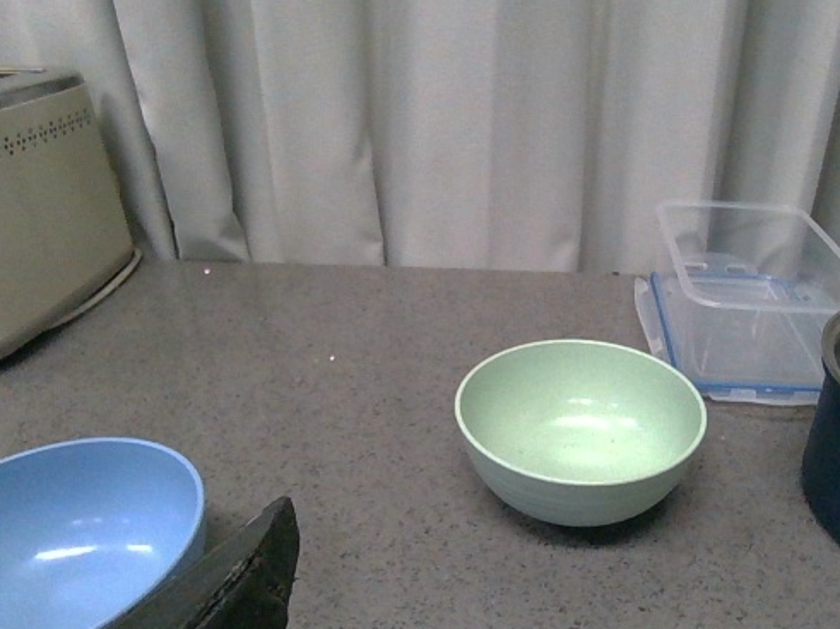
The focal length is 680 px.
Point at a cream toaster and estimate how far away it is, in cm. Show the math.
Position in the image: (47, 241)
Edges: (49, 69), (49, 327)
Apparent size = 327 − 69 = 258 px
Physical size ≈ 21.1 cm
Depth = focal length × physical size / apparent size = 680 × 21.1 / 258 = 55.6 cm
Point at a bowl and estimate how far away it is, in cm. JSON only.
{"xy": [582, 429], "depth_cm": 42.5}
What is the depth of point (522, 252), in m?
0.666
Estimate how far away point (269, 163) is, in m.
0.636
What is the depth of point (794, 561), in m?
0.348
